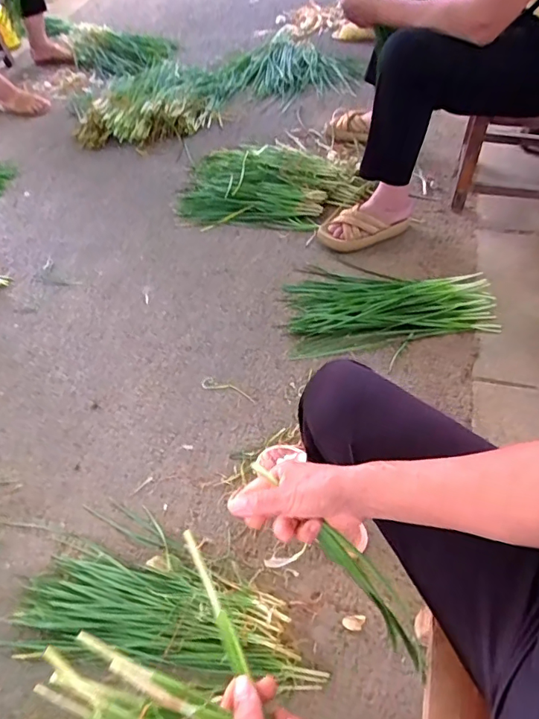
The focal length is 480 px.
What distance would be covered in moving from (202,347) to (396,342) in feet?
1.430

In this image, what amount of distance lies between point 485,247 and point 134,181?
1064 millimetres

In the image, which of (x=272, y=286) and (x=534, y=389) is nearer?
(x=534, y=389)

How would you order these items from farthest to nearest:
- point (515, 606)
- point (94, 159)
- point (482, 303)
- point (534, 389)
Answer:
point (94, 159) → point (482, 303) → point (534, 389) → point (515, 606)

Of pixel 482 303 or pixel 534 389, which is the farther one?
pixel 482 303

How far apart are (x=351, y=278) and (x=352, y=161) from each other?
48.6cm

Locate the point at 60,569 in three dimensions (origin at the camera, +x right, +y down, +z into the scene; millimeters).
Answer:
(-356, 358, 819)

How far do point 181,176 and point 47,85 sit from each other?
39.35 inches

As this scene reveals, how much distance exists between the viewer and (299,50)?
198.5 cm

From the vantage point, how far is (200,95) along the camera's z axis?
1.791 meters

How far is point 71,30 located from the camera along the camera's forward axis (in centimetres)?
222.1

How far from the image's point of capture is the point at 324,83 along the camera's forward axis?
1852mm

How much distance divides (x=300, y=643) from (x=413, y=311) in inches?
27.85

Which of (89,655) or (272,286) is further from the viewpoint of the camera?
(272,286)

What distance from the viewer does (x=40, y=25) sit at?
82.99 inches

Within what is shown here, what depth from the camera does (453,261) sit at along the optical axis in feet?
4.059

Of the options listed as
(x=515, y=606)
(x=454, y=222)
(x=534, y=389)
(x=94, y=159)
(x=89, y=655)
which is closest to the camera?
(x=515, y=606)

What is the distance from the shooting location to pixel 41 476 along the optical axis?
0.931 metres

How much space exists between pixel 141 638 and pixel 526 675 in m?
0.575

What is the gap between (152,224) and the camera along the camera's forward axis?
4.523 feet

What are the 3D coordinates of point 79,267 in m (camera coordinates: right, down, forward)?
(-0.510, -0.247, 1.289)

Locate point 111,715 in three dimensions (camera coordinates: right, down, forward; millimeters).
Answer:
(-111, 249, 337)

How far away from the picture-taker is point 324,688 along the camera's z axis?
0.699 metres
